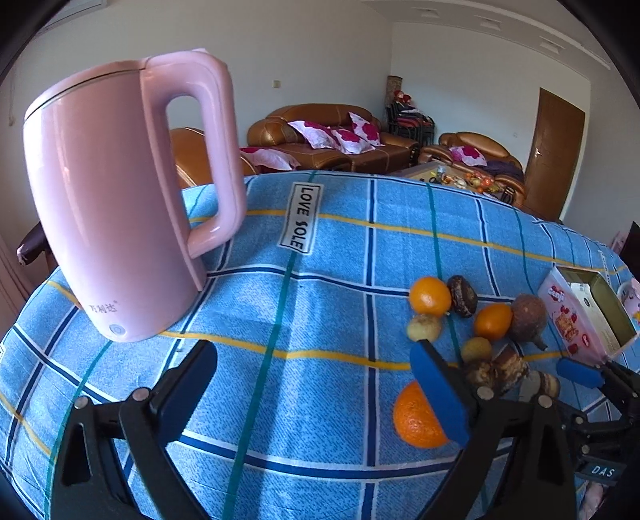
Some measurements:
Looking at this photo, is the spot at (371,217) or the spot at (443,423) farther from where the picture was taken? the spot at (371,217)
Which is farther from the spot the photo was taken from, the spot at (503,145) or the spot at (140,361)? the spot at (503,145)
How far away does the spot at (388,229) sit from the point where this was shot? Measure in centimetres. 26.0 centimeters
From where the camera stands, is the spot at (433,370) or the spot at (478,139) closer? the spot at (433,370)
